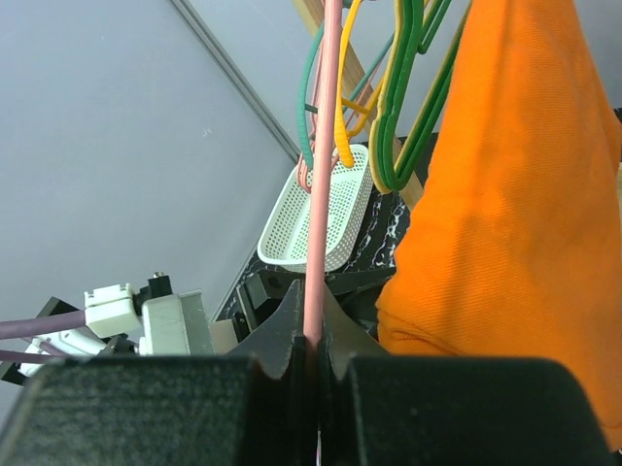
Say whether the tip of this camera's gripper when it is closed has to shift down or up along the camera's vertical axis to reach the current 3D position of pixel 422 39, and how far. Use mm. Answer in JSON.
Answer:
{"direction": "up", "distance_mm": 223}

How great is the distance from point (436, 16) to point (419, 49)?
0.176 feet

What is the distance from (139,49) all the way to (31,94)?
0.260 metres

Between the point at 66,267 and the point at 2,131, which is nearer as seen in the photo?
the point at 2,131

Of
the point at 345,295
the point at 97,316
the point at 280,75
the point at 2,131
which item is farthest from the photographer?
the point at 280,75

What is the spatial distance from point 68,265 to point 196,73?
566 millimetres

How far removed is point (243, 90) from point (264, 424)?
114.6cm

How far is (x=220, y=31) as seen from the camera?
97.0 cm

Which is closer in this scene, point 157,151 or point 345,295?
point 345,295

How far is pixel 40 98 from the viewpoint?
74.1 cm

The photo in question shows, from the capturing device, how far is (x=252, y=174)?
1144 millimetres

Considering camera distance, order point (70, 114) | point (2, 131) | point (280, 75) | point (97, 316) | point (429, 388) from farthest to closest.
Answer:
point (280, 75)
point (70, 114)
point (2, 131)
point (97, 316)
point (429, 388)

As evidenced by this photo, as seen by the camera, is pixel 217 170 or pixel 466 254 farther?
pixel 217 170

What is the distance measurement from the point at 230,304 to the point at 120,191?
1.233 ft

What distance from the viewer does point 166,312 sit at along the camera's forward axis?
15.3cm

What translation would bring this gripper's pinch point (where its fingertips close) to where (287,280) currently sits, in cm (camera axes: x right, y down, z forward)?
(-1.4, 0.5, 6.5)

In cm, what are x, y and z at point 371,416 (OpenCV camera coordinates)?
(0.5, 1.4, 3.1)

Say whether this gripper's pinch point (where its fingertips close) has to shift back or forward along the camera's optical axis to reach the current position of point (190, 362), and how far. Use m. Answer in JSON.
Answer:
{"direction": "back", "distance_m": 0.115}

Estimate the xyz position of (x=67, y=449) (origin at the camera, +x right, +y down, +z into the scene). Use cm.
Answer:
(-1.9, 1.6, 2.9)

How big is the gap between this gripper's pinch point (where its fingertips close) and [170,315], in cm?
5.8

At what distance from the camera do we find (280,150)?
48.20 inches

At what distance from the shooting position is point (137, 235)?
0.901 m

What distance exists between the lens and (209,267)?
1.054 metres

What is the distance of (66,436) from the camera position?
2.9 centimetres

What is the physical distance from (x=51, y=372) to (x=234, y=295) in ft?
3.224

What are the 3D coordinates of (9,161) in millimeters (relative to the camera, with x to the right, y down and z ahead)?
(-578, -143, 712)

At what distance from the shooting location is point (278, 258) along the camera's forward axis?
946mm
